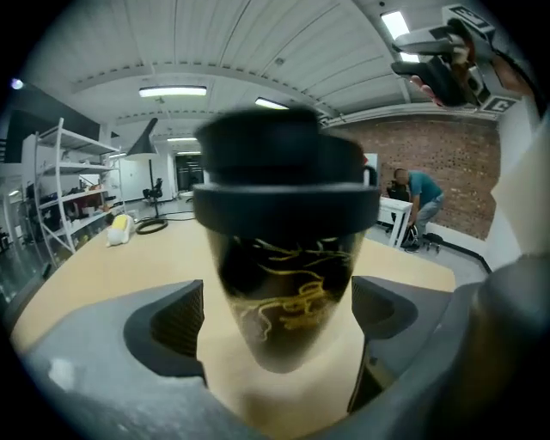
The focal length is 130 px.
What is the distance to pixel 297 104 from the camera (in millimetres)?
2426

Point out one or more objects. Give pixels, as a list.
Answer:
- black lid [283, 171]
